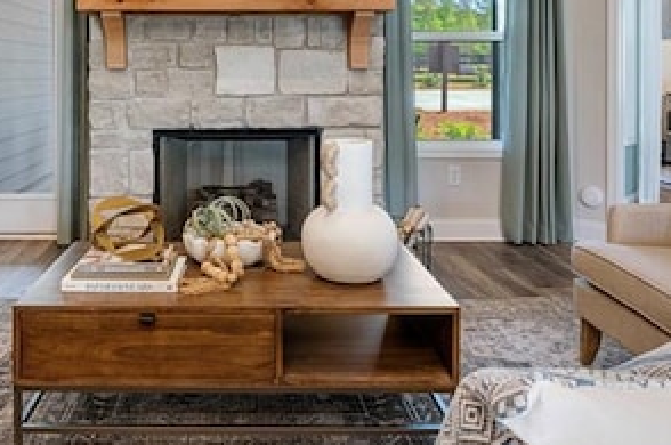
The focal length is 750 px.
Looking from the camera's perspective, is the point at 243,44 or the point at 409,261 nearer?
the point at 409,261

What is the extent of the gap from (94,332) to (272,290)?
0.49m

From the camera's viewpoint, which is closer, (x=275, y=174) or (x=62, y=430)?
(x=62, y=430)

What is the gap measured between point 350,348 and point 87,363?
0.75 metres

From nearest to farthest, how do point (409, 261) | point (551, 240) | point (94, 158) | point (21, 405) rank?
point (21, 405) < point (409, 261) < point (94, 158) < point (551, 240)

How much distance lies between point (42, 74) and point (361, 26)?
2048mm

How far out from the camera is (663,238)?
9.23 ft

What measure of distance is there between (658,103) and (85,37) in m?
3.65

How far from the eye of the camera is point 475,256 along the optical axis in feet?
14.8

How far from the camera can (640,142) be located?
4.97 metres

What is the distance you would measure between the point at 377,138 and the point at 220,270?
2.15 metres

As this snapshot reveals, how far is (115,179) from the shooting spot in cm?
393

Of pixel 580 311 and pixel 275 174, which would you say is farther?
pixel 275 174

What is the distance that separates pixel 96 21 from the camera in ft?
12.6

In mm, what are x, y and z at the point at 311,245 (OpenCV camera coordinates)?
(-76, 60, 2199)

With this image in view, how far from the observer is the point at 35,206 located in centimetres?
459

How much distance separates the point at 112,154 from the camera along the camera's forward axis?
392 centimetres

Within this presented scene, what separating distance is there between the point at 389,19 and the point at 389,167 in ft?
2.95

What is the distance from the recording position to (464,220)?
494cm

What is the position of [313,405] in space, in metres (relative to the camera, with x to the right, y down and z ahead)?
(-0.08, 0.56, 2.46)

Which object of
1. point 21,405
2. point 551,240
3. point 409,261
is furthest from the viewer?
point 551,240

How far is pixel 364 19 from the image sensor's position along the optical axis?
391 centimetres

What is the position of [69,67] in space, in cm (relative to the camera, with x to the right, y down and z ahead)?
(-160, -93, 430)
